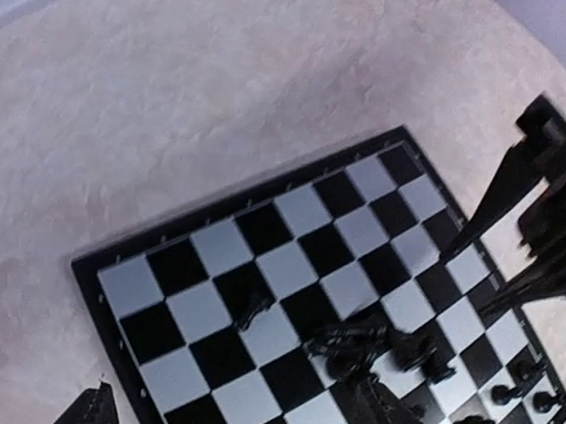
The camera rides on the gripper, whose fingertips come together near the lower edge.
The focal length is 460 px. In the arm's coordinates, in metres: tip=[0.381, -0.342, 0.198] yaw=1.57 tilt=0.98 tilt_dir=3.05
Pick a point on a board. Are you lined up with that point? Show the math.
Board: at (344, 237)
Spot straight below the gripper: (196, 417)
Offset right in the picture ≈ 0.101 m
Offset up in the picture ≈ 0.117 m
Picture right, in the arm's axes = (cos(yaw), sin(yaw)) = (cos(1.57), sin(1.57)) = (0.001, 1.000)
Picture up, in the arm's axes = (-sin(yaw), cos(yaw)) = (-1.000, 0.001)
Move = offset right · picture right + offset up · picture up = 0.101 · (0.001, 1.000) + 0.117 · (-1.000, 0.001) = (-0.117, 0.101) m
New position = tip + move = (0.381, -0.342) + (-0.117, 0.101) = (0.264, -0.241) m
Distance to move = √((-0.117)² + 0.101²) = 0.155 m
Lined up (within 0.02 m)? 0.155 ≥ 0.02, so no
